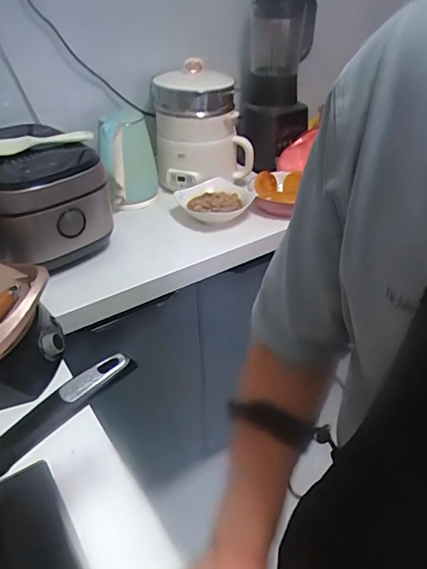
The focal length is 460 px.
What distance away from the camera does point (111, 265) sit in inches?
38.79

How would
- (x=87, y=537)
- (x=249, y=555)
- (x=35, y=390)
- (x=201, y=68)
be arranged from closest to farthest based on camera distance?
(x=249, y=555), (x=87, y=537), (x=35, y=390), (x=201, y=68)

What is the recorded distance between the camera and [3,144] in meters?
0.87

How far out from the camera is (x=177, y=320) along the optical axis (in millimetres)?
1017

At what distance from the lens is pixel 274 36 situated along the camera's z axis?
123.6 cm

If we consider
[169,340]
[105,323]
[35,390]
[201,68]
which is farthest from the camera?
[201,68]

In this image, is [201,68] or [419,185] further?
[201,68]

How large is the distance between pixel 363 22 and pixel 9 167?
1188mm

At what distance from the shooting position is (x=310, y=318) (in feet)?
1.18

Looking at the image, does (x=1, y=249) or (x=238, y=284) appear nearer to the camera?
(x=1, y=249)

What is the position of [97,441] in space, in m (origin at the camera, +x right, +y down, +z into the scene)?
(-0.158, 0.215, 0.624)

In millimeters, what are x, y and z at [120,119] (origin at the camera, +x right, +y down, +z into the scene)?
(-208, -369, 1022)

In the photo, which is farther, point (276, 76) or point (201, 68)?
point (276, 76)

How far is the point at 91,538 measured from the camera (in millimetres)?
594

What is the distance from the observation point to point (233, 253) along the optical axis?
40.43 inches

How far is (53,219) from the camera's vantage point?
2.789 feet

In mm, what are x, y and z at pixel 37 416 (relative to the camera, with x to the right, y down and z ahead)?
(-163, 122, 424)

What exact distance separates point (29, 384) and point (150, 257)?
0.43 m

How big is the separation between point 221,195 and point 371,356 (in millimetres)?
879

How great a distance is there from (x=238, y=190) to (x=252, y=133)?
0.913 ft

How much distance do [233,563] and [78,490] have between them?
279 millimetres

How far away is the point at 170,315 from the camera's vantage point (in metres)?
1.00

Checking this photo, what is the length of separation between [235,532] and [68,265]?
0.65 meters
